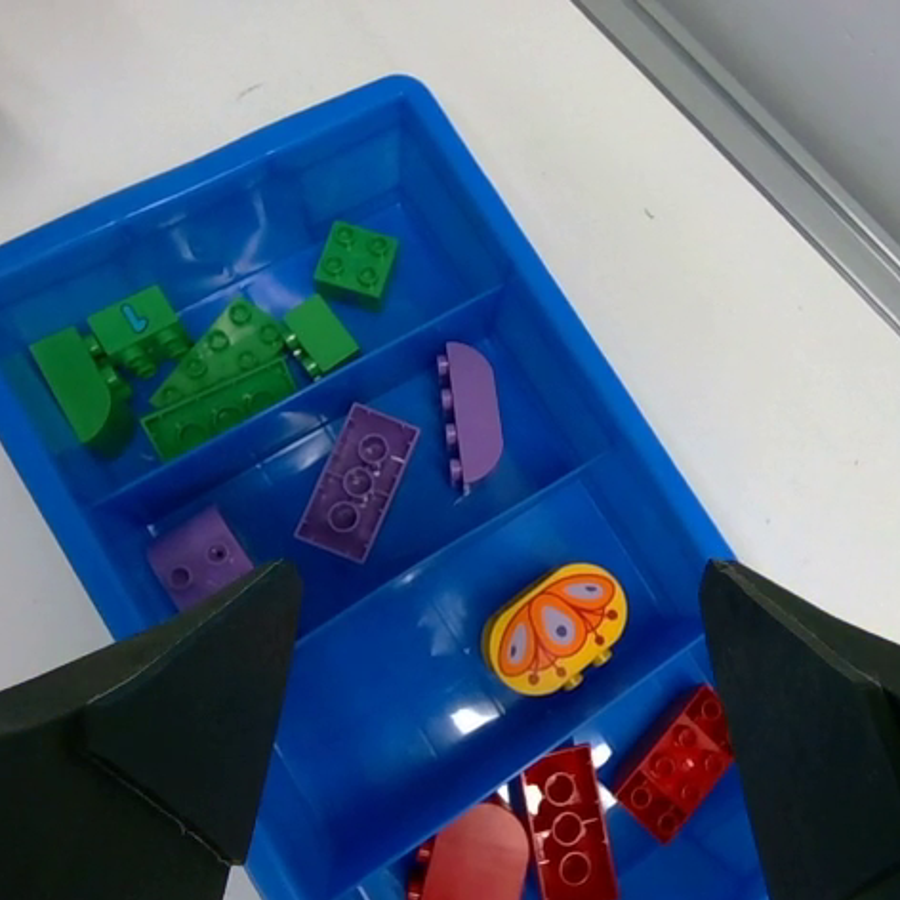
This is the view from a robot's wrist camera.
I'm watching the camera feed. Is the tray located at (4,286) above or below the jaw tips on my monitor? Above
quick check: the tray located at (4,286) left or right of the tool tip left
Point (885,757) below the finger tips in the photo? Yes
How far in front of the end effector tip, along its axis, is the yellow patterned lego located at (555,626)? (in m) 0.073
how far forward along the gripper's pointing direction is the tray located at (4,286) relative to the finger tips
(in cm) 14.1
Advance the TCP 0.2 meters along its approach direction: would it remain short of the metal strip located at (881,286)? Yes
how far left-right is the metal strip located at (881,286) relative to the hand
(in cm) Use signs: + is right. 21.0
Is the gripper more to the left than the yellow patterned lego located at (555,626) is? Yes
